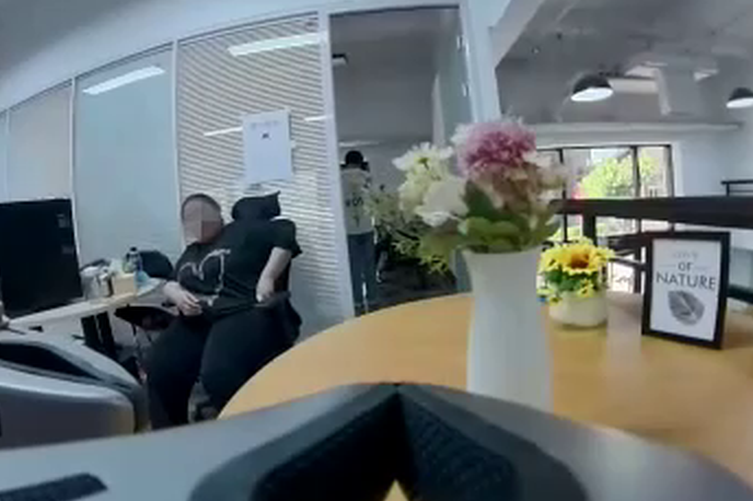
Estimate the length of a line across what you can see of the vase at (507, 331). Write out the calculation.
Physical span ≈ 6.9 cm
Edge pixels: (469, 332), (546, 330)
Apparent span = √((546 - 469)² + (332 - 330)²) = 77 px
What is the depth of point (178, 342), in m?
1.145
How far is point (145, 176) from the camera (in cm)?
187.1
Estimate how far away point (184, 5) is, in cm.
178.3
